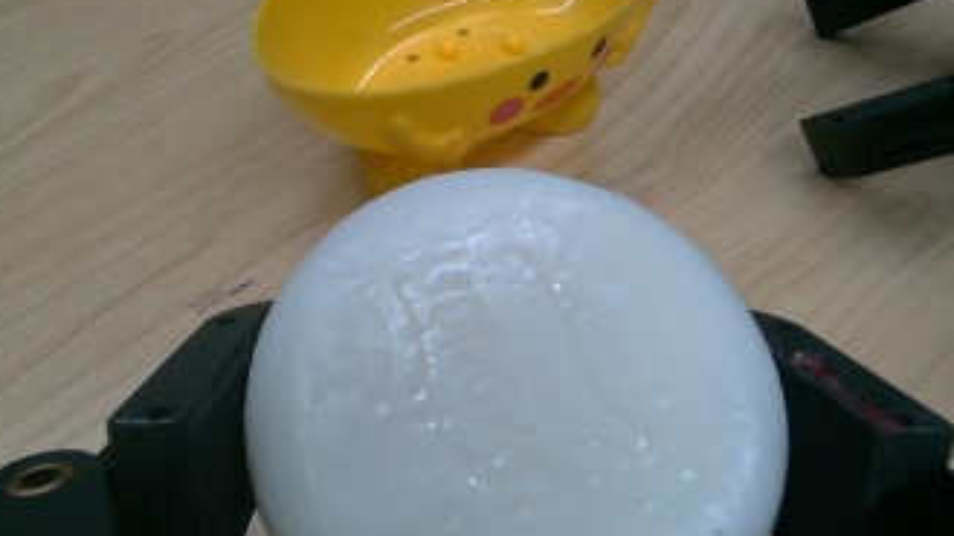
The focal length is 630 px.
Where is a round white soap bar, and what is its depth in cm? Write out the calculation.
Position in the image: (514, 418)
Edges: (247, 412), (784, 412)
Size in the image = 784 − 247 = 537 px
Physical size ≈ 6.2 cm
Depth = focal length × physical size / size in the image = 630 × 6.2 / 537 = 7.3 cm
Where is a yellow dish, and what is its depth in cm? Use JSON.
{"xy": [424, 53], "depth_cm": 19.3}
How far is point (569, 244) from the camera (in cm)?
7.7
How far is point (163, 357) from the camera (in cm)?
17.0
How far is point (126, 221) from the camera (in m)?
0.192
